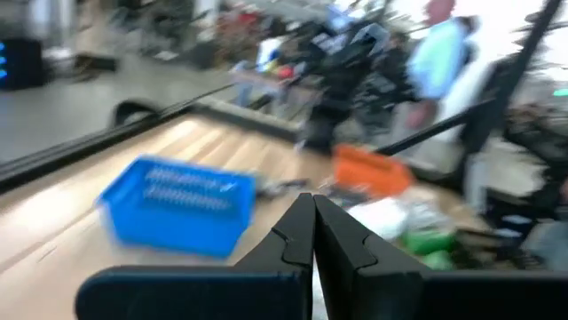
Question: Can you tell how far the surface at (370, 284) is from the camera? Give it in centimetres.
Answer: 5.2

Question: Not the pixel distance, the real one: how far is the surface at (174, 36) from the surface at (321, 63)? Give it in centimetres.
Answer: 483.7

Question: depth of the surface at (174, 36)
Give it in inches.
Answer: 181.7

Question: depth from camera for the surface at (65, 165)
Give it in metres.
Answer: 0.412

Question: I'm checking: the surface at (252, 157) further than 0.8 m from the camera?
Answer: No

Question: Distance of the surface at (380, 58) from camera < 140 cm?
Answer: Yes

